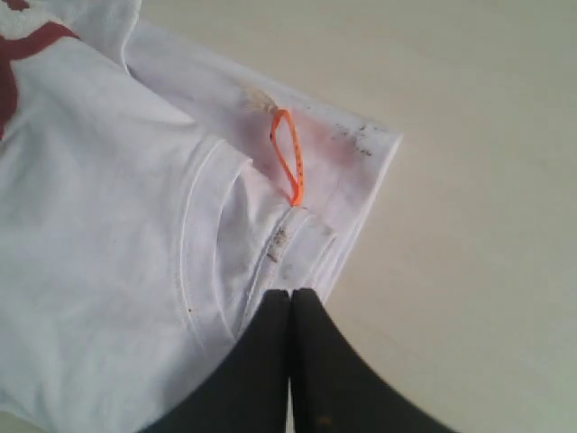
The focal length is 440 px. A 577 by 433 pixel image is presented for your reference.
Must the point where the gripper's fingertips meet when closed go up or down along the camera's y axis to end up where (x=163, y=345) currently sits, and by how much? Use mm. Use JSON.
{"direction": "down", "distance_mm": 43}

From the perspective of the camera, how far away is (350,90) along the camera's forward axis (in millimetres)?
271

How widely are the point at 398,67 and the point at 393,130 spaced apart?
1.58 inches

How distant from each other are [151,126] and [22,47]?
7.5 cm

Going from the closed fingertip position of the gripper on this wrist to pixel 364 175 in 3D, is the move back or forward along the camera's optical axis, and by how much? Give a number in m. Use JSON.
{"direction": "forward", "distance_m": 0.119}

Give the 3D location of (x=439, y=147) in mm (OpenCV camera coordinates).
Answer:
(90, -31, 263)

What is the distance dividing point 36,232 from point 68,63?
91mm

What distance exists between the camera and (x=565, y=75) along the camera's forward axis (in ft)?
0.873

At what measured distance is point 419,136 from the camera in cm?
26.4

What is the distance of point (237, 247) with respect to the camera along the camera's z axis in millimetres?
235

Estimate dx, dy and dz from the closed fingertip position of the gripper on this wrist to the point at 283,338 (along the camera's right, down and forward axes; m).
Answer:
(-0.002, -0.005, -0.029)

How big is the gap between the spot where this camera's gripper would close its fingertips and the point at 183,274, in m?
0.136

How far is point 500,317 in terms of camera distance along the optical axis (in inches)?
9.71

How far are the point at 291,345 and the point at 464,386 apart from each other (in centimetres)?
18.5

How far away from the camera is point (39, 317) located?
0.757ft

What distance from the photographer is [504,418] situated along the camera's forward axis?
23.9 cm

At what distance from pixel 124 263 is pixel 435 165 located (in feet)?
0.605

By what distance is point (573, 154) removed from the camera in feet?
0.848

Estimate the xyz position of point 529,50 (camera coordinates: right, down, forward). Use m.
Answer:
(0.146, -0.090, 0.270)

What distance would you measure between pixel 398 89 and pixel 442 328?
0.141m

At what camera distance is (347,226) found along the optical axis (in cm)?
24.9

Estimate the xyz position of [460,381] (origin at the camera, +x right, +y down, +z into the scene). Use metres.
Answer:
(0.094, 0.098, 0.242)
